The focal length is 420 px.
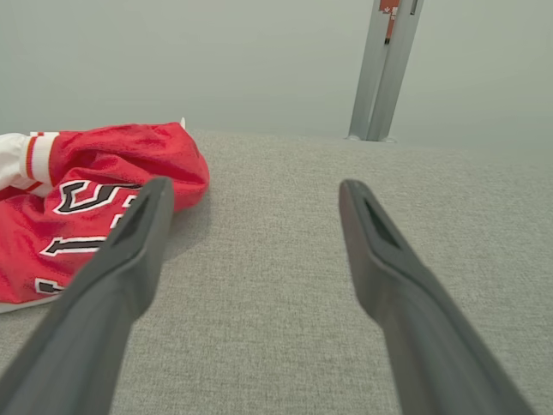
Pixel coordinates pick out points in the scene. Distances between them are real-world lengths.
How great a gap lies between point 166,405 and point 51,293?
0.093 meters

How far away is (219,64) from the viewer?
2.335ft

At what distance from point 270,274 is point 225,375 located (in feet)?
0.245

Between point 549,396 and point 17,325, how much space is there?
291 millimetres

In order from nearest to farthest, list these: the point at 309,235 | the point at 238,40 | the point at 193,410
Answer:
the point at 193,410
the point at 309,235
the point at 238,40

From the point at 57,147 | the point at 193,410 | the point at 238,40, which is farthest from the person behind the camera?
the point at 238,40

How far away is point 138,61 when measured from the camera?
27.64 inches

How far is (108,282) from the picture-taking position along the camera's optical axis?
0.074 m

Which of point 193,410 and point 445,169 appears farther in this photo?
point 445,169

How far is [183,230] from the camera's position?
0.307m

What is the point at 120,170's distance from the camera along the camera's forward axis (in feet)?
0.796

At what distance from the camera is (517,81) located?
750mm

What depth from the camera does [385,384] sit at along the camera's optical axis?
22.9 centimetres

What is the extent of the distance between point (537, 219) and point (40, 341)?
0.394 meters

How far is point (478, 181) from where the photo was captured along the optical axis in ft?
1.356

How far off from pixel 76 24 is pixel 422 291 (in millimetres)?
764

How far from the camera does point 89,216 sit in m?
0.230

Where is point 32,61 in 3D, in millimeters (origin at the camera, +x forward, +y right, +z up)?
(692, -437, 261)

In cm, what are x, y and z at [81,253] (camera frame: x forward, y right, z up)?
(22.2, -10.6, -2.5)

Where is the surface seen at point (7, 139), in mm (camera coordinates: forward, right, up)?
(249, -171, 43)

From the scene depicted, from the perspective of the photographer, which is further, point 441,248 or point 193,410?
point 441,248

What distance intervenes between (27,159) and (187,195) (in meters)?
0.099

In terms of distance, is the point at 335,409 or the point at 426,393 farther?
the point at 335,409
